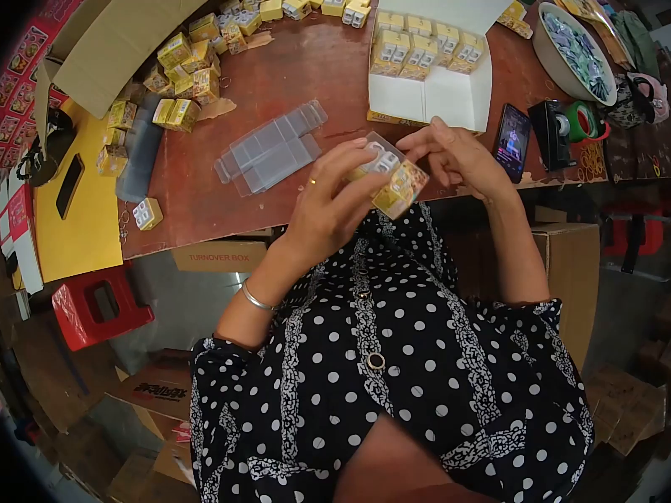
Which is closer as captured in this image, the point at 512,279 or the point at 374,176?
the point at 374,176

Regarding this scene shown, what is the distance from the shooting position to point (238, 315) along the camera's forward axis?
333 mm

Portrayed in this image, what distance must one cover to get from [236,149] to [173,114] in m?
0.14

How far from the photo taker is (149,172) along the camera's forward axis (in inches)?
15.14

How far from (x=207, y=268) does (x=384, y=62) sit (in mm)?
851

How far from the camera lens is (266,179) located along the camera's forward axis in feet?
1.29

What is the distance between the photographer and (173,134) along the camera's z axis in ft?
1.28

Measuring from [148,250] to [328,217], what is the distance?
394 millimetres

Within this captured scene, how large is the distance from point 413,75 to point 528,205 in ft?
3.23

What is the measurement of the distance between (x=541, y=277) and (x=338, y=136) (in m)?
0.38

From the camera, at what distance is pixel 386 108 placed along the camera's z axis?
0.39 metres

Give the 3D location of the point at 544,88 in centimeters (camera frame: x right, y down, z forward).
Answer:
(48.7, -38.8, 36.9)

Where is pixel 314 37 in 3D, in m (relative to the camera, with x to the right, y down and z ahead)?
(-0.050, -0.406, 0.369)

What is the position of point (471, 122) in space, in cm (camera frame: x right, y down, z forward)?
(24.2, -23.4, 38.0)

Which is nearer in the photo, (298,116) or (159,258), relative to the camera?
(298,116)

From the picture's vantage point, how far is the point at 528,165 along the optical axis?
15.79 inches

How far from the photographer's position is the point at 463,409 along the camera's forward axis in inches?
6.50

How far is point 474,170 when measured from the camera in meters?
0.24

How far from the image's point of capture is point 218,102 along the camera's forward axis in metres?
0.38

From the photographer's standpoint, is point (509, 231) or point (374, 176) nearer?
point (374, 176)

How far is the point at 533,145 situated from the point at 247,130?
564 millimetres

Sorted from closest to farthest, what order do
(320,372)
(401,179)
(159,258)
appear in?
(320,372) → (401,179) → (159,258)

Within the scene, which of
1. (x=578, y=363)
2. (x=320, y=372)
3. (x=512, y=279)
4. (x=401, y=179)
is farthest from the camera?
(x=578, y=363)
